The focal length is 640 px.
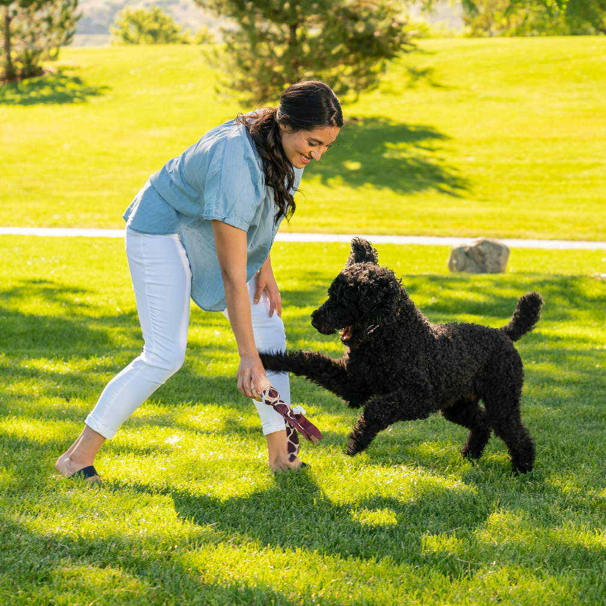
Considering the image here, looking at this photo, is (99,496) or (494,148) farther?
(494,148)

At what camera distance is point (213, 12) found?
27.2 metres

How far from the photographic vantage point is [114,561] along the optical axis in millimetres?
2893

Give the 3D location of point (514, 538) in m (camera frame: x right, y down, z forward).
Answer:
(1.06, 1.18, 3.22)

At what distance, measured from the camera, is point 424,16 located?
41.2 metres

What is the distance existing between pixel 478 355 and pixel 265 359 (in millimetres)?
1333

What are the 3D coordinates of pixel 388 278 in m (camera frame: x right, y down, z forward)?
(0.47, -0.13, 3.53)

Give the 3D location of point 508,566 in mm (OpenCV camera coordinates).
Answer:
(950, 1215, 2959)

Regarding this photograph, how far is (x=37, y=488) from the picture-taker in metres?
3.59

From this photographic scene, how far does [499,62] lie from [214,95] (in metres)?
17.7

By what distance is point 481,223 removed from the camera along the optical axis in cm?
1919

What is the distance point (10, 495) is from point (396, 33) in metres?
29.6

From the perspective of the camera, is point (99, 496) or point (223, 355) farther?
point (223, 355)

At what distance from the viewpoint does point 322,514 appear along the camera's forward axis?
137 inches

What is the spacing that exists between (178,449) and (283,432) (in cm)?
80

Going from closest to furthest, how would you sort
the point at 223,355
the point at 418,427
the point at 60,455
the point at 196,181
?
the point at 196,181 → the point at 60,455 → the point at 418,427 → the point at 223,355

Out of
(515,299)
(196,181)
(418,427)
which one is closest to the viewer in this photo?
(196,181)

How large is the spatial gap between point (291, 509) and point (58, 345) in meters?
4.24

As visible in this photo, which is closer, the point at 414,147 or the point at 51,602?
the point at 51,602

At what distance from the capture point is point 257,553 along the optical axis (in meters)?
3.03

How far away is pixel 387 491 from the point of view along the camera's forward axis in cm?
377

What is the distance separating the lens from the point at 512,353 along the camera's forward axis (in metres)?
4.12

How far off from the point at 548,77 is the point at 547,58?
9.60 feet
